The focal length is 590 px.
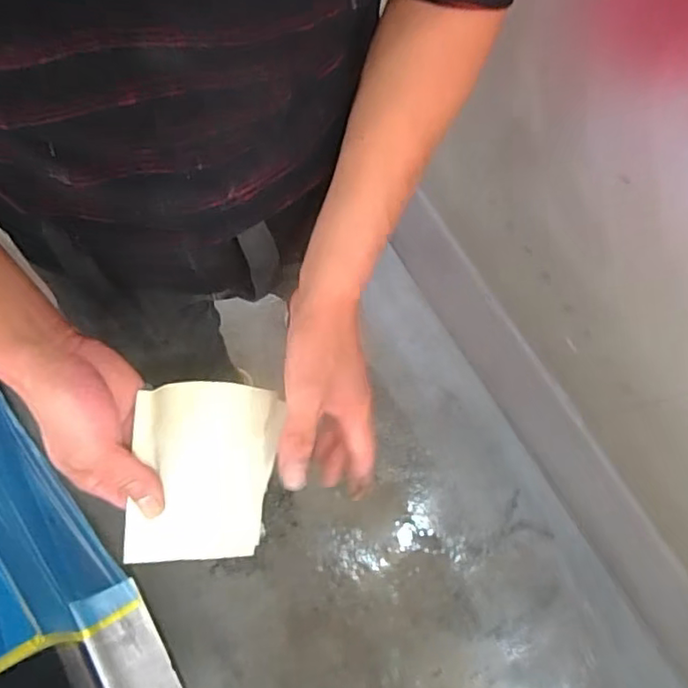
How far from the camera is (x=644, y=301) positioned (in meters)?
0.702

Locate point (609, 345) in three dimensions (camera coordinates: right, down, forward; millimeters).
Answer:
(367, 2, 812)

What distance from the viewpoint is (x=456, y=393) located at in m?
1.491

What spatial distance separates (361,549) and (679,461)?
79.1 centimetres

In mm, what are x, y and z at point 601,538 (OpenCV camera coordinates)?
(538, 407, 1226)

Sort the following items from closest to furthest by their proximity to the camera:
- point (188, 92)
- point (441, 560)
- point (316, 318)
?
point (188, 92)
point (316, 318)
point (441, 560)

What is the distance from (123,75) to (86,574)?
1.164 metres

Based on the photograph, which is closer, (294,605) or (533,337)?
(533,337)

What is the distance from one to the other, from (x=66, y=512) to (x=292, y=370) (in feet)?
3.533

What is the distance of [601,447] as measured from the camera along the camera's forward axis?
1.046 meters

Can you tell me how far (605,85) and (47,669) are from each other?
1.096 meters

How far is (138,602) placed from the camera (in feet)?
4.112

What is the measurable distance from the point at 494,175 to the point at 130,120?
2.117 feet

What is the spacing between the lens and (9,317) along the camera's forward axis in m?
0.385

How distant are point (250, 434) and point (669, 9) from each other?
0.483 metres

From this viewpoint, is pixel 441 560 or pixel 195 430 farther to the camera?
pixel 441 560

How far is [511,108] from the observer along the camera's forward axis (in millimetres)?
746

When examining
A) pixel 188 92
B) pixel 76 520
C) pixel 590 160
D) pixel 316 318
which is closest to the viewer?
pixel 188 92

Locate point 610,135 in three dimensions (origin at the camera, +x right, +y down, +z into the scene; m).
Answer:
(0.281, -0.220, 0.618)

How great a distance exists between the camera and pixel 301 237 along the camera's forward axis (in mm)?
572

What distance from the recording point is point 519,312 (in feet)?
3.416

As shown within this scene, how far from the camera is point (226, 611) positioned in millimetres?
1377

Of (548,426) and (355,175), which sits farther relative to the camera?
(548,426)
